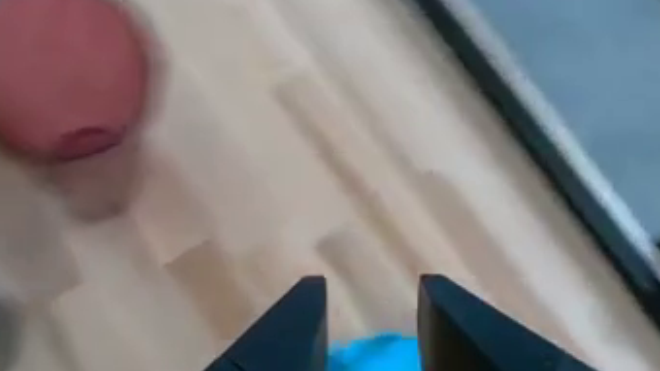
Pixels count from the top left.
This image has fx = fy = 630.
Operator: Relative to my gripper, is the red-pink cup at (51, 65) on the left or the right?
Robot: Left
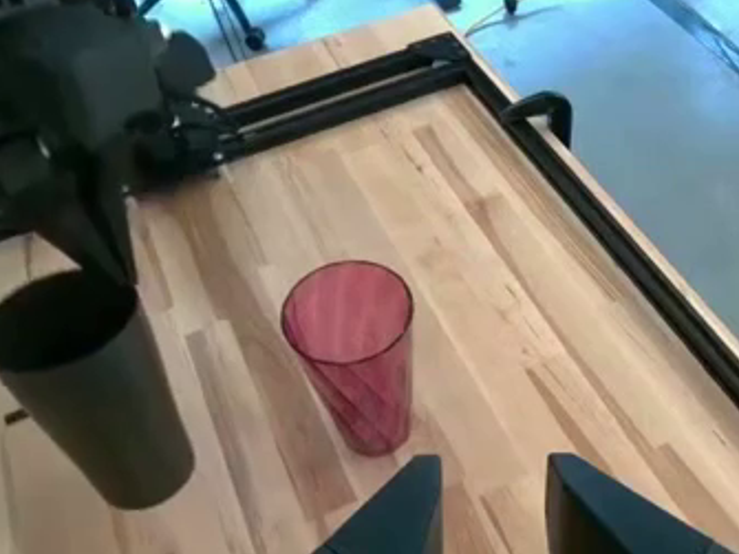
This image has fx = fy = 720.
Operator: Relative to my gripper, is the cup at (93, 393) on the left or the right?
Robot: Left
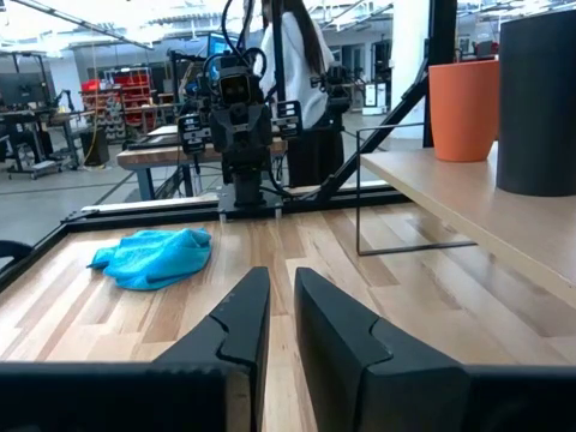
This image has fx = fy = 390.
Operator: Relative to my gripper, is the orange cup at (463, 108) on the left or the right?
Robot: Right
